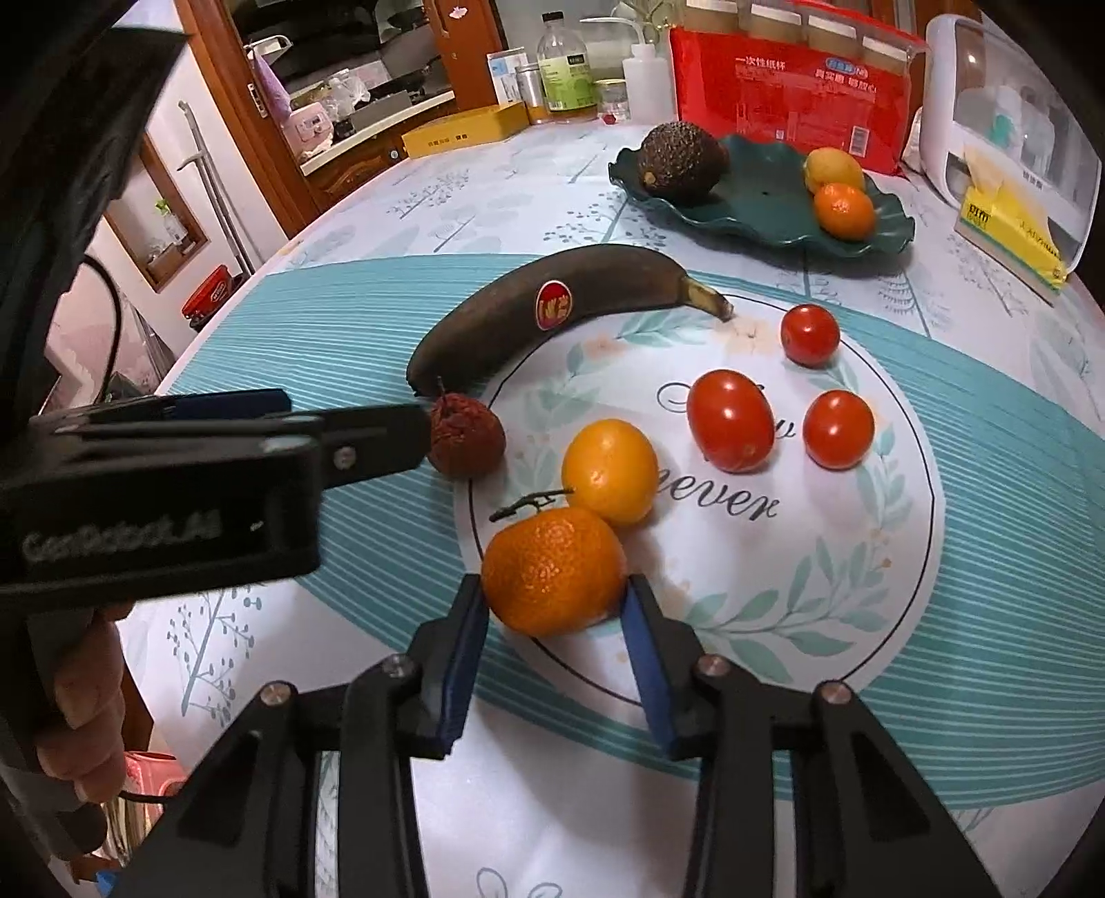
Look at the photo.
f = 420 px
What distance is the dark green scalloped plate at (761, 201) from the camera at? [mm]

Looks like 237 mm.

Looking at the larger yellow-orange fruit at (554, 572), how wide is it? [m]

That'd be about 0.038 m.

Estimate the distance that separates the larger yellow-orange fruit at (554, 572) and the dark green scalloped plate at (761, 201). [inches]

It's about 12.0 in.

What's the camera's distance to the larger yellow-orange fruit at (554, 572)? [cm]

About 10.2 cm.

